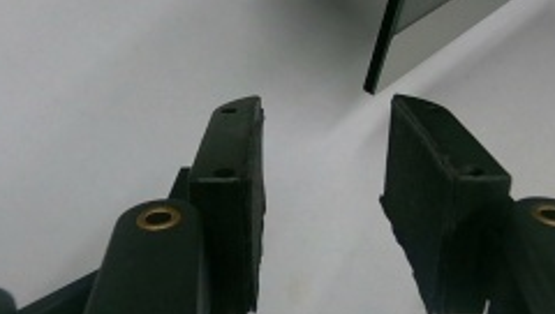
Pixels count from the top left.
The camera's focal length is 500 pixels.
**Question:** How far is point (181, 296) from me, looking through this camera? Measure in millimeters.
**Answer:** 63mm.

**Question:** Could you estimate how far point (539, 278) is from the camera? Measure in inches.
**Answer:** 2.4in.

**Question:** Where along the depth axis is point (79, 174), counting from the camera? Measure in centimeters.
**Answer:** 17.4cm.

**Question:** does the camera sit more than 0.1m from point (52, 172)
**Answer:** Yes.

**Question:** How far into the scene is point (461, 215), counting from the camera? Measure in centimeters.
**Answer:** 7.8cm.

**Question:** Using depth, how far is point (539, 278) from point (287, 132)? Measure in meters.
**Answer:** 0.142m.

